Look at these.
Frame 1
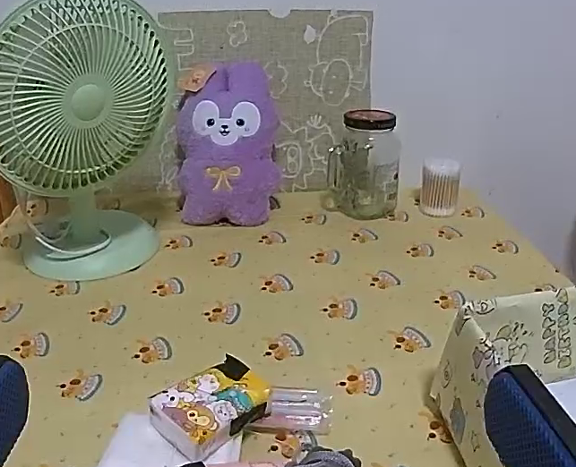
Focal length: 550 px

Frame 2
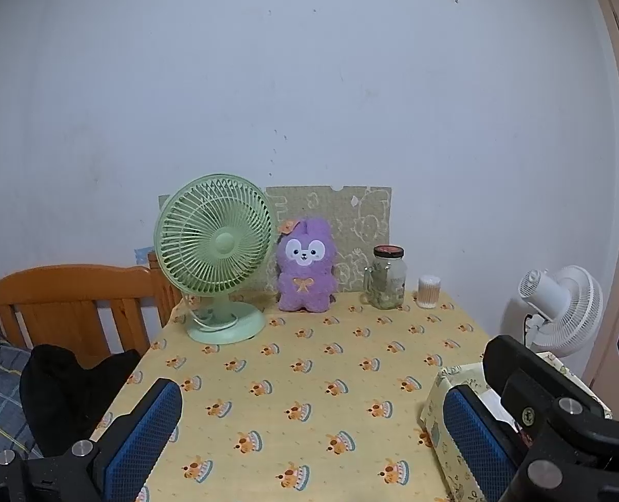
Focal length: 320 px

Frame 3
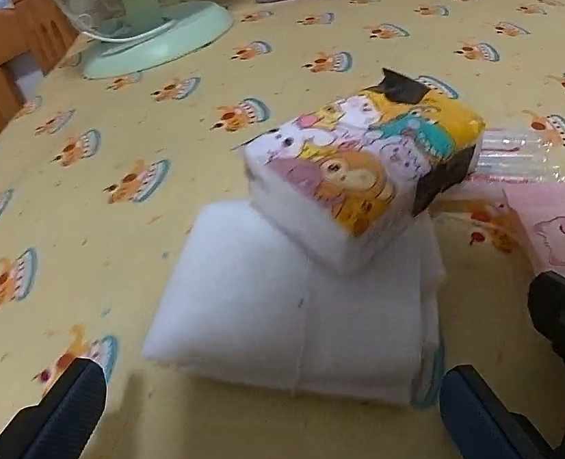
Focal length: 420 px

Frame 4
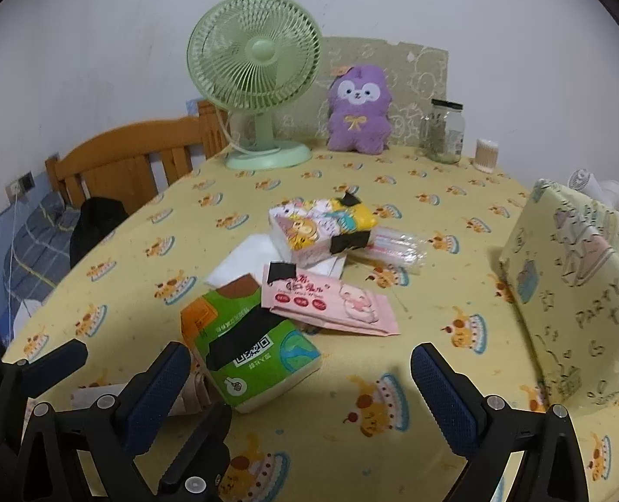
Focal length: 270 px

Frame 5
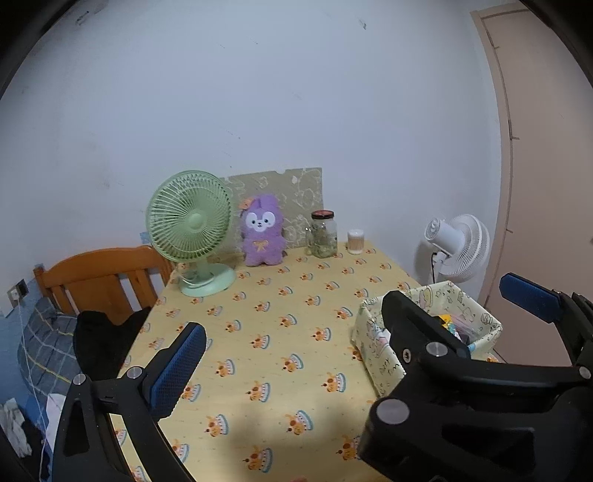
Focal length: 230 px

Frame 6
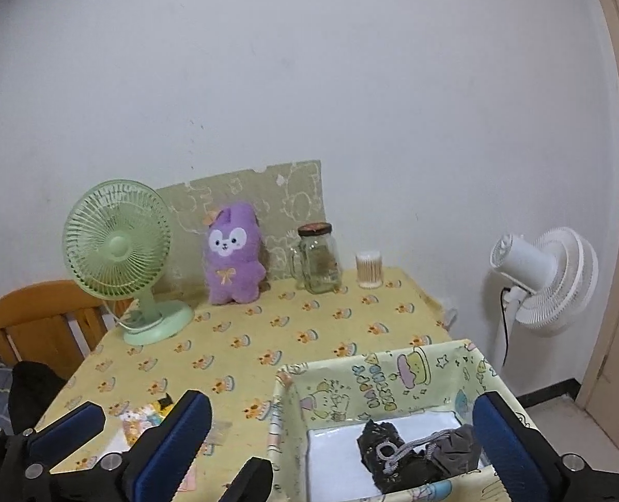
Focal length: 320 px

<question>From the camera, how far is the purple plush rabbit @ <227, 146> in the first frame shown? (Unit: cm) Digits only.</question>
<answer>70.8</answer>
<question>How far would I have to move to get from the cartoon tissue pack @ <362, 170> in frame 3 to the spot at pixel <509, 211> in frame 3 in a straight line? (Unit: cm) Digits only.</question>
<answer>6.7</answer>
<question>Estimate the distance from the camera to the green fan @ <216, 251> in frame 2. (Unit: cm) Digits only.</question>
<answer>50.0</answer>
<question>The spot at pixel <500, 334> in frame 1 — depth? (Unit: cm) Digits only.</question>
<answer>37.8</answer>
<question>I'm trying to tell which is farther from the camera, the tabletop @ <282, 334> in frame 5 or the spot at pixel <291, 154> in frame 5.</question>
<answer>spot at pixel <291, 154> in frame 5</answer>
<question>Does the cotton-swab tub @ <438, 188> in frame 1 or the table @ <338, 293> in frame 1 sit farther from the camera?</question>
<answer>cotton-swab tub</answer>
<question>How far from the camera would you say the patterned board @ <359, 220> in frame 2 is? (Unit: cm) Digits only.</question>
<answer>79.9</answer>
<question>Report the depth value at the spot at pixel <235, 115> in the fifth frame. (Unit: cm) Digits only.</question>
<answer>60.8</answer>
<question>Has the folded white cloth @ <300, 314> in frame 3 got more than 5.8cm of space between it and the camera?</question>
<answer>yes</answer>
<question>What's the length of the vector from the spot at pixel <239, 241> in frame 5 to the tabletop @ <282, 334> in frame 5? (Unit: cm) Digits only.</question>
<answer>44.6</answer>
